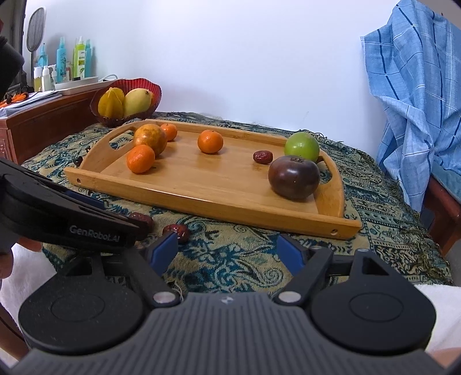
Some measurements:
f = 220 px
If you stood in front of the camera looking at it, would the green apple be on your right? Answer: No.
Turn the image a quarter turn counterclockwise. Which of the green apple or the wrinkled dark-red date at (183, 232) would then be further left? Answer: The green apple.
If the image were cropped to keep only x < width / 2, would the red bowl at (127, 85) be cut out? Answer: No.
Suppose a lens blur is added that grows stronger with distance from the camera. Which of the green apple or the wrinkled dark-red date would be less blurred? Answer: The wrinkled dark-red date.
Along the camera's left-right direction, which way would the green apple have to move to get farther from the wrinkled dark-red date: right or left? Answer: Right.
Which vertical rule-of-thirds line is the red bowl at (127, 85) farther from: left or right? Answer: Right.
